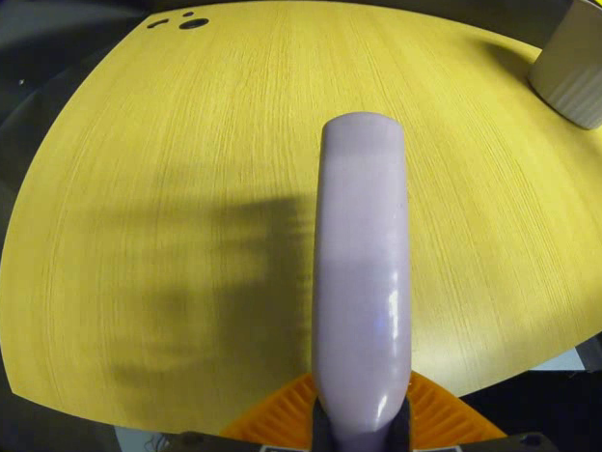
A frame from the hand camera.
depth of pixel 369,323 - 0.10 m
closer to viewer pixel 534,49 vs pixel 395,425 - Pixel 395,425
estimated 3D distance, pixel 534,49 to pixel 395,425 - 0.92 m
range pixel 358,376 to pixel 363,129 - 0.12 m
nearest to cam (pixel 357,425|pixel 247,238) - Pixel 357,425
depth order pixel 363,129 vs pixel 358,376 - farther - Pixel 363,129
spatial distance pixel 369,323 to pixel 357,425 - 0.05 m
